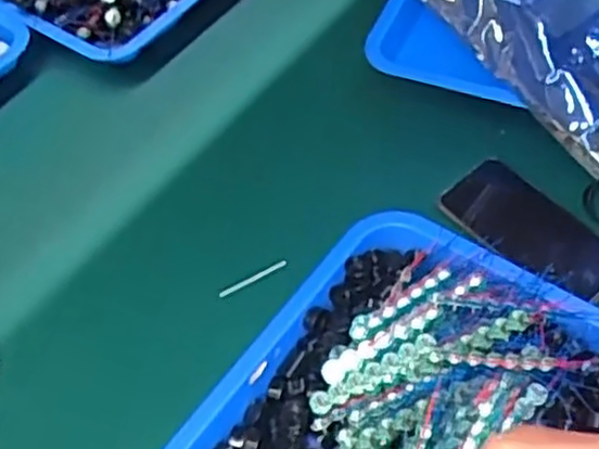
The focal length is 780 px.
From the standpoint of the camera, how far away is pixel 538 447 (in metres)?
0.318

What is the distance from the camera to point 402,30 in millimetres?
705

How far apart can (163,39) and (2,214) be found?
0.249 metres

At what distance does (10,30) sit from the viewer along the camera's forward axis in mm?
822

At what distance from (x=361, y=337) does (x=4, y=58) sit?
1.582 ft

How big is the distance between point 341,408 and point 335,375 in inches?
0.97

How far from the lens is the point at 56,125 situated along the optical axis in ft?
2.881

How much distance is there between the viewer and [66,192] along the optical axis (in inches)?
36.00

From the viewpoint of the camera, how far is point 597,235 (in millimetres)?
633

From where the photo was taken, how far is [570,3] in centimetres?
67.3

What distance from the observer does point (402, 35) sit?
2.302ft

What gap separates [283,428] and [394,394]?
0.296 feet

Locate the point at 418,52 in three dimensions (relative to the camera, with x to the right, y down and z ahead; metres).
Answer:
(0.107, -0.154, 0.689)

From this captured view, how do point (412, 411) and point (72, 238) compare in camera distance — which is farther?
point (72, 238)

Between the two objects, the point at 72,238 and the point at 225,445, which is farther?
the point at 72,238

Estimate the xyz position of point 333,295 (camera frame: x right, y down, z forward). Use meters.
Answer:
(0.028, 0.057, 0.621)

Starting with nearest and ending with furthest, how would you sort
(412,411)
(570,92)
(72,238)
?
1. (412,411)
2. (570,92)
3. (72,238)

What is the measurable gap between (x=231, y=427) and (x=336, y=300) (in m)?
0.123

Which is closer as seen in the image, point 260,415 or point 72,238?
point 260,415

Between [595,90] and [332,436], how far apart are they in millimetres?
355

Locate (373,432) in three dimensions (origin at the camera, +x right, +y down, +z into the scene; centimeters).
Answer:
(5.1, 14.2, 52.9)

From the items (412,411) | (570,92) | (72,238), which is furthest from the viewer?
(72,238)

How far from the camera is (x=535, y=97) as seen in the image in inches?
24.71
